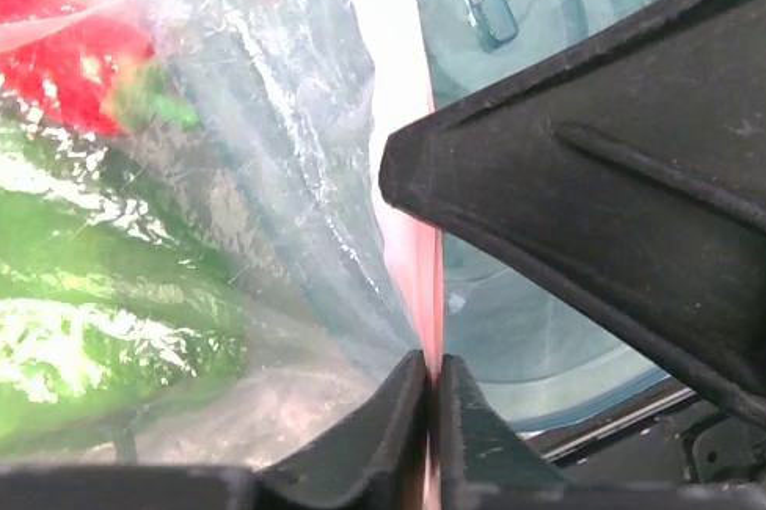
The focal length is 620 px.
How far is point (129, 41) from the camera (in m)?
0.220
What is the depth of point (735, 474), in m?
0.315
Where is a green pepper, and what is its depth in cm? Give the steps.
Position in the image: (102, 309)
Edge pixels: (103, 145), (103, 418)
Size in pixels = 418 - 145 = 273 px
True size ≈ 9.7 cm
Distance from the camera = focal length · true size / size in pixels = 620 · 9.7 / 273 = 22.0 cm
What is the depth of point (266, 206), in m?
0.241
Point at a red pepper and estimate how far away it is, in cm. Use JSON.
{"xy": [94, 77], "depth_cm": 21.4}
